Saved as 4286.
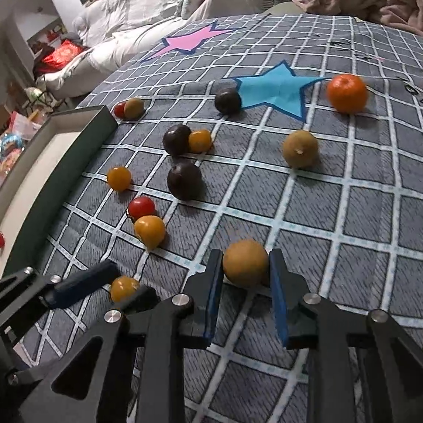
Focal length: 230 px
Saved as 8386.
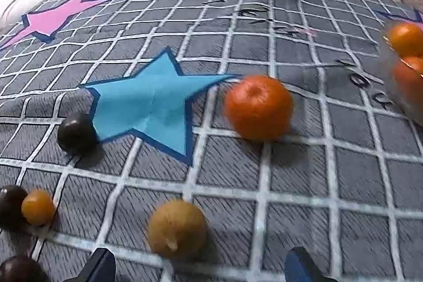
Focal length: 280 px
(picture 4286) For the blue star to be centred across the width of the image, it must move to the left.
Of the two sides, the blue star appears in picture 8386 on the left.
